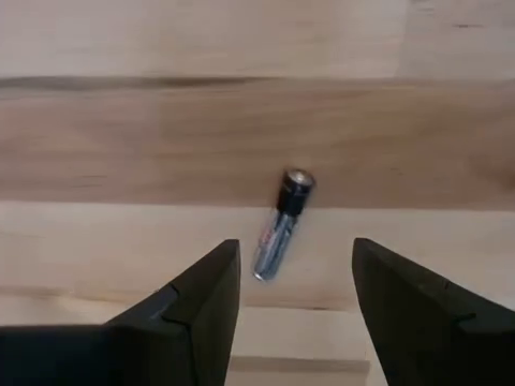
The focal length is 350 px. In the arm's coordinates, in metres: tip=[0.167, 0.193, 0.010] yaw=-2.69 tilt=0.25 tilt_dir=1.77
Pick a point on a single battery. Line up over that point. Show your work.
Single battery: pixel (281, 221)
Spot straight below the gripper: (301, 219)
Error right in the image ≈ -0.007 m
Error up in the image ≈ -0.001 m
Image right, in the arm's axes = (cos(yaw), sin(yaw)) = (cos(-2.69), sin(-2.69)) = (-0.900, -0.436)
Image up, in the arm's axes = (-sin(yaw), cos(yaw)) = (0.436, -0.900)
Move = error right · image right + error up · image up = -0.007 · (-0.900, -0.436) + (-0.001) · (0.436, -0.900) = (0.006, 0.004) m
New position = tip + move = (0.167, 0.193) + (0.006, 0.004) = (0.173, 0.197) m
Length of the move = √(0.006² + 0.004²) = 0.007 m
Already lined up (within 0.02 m)? 0.007 < 0.02, so yes
